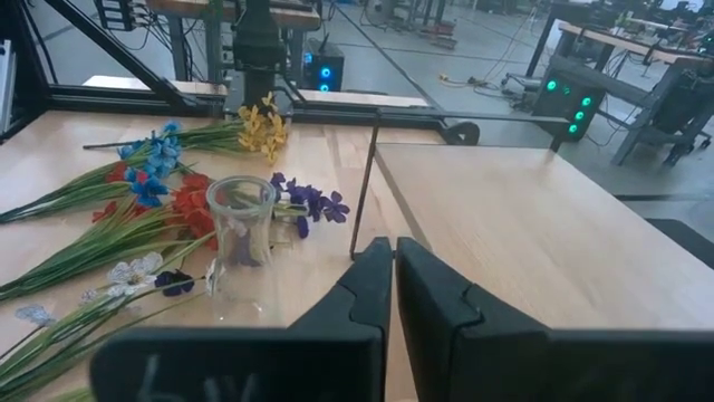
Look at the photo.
> Looking at the wrist feed, should the fingers be moved up or down to point at the vase?
Options: down | up
down
> Does the vase sit on the left-hand side of the gripper in this picture?
Options: Yes | No
Yes
> Where along the depth axis is the vase, counting from the camera?
Options: 900mm | 1610mm | 503mm | 281mm
281mm
